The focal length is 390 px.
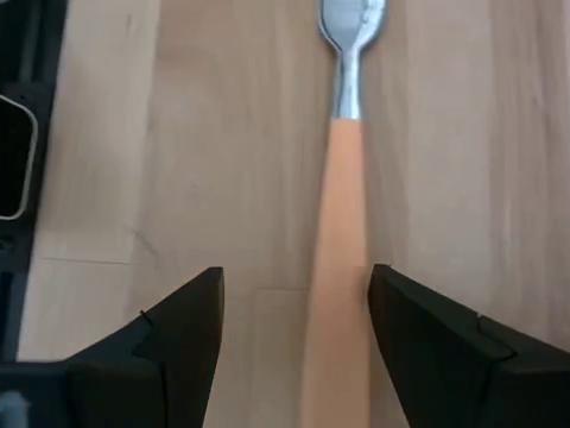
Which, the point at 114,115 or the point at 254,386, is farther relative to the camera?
the point at 114,115

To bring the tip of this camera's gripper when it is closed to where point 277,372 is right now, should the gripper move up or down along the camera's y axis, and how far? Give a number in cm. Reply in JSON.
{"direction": "down", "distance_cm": 3.0}

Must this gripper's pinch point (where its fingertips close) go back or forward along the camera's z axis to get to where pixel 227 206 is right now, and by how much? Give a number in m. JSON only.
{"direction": "forward", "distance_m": 0.019}

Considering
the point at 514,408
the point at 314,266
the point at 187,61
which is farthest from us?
the point at 187,61

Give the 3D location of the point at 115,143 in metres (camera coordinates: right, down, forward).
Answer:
(-0.063, -0.026, 0.138)

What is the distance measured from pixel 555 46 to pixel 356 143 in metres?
0.07

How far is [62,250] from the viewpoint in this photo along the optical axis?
135 mm

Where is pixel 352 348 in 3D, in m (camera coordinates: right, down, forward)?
(0.019, 0.038, 0.110)

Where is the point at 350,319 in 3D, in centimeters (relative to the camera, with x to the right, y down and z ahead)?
(1.9, 3.0, 11.2)

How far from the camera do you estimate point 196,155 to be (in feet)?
0.44

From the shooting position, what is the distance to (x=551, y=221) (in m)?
0.11

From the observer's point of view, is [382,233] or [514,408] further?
[382,233]

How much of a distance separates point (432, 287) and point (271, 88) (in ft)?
0.27

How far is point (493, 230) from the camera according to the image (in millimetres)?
116

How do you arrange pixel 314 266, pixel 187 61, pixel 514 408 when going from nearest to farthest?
pixel 514 408
pixel 314 266
pixel 187 61

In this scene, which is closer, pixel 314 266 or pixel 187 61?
pixel 314 266

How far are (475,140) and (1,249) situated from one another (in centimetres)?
17.0

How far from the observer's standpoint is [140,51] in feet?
0.47

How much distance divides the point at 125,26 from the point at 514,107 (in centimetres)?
14.0

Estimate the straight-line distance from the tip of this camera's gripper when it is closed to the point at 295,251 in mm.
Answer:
15

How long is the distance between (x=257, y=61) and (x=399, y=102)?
0.05m

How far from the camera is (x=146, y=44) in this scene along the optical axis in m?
0.14

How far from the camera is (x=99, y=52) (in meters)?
0.14

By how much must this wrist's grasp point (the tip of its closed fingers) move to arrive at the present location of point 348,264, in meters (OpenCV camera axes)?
(0.016, -0.004, 0.005)

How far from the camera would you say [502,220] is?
11.6cm

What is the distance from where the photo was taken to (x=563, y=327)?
11.0 centimetres

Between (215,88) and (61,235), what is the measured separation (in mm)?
79
